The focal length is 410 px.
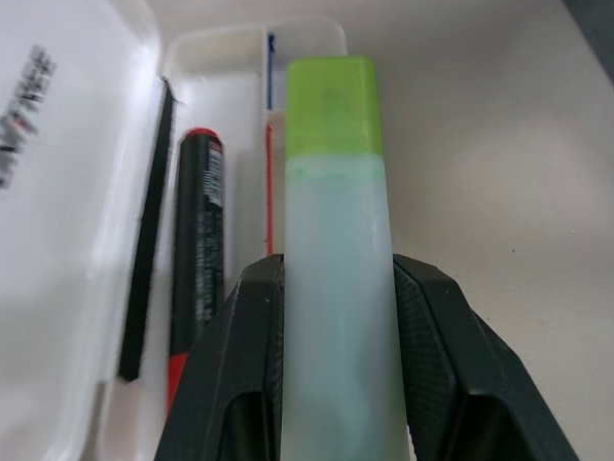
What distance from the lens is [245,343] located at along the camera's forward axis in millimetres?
65

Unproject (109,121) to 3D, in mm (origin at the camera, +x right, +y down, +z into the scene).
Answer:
(-77, -42, 158)

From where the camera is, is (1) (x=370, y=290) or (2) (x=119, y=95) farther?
(2) (x=119, y=95)

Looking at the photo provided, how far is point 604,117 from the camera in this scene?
171 millimetres

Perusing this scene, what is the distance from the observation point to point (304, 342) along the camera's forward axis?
84mm

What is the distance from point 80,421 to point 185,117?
0.133m

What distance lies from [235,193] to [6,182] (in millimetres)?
78

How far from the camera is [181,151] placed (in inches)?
6.45

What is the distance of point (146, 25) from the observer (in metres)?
0.190

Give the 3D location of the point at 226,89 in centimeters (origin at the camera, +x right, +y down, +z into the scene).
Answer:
(-4.0, -7.0, 20.2)

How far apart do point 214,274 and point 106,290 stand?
0.120 feet

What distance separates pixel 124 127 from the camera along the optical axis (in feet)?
0.541

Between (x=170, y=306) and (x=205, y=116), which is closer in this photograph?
(x=170, y=306)

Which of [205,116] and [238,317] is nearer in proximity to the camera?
[238,317]

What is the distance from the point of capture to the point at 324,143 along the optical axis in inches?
4.09

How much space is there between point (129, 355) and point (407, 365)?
3.86 inches

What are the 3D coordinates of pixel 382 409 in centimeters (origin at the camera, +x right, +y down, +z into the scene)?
(1.5, 3.5, 7.8)

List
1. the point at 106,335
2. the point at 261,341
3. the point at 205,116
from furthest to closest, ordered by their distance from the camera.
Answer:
1. the point at 205,116
2. the point at 106,335
3. the point at 261,341

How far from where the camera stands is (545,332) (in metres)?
0.130

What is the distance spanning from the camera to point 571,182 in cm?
15.7

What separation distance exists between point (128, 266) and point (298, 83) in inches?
3.45

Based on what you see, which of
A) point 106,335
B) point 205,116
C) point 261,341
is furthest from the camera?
point 205,116
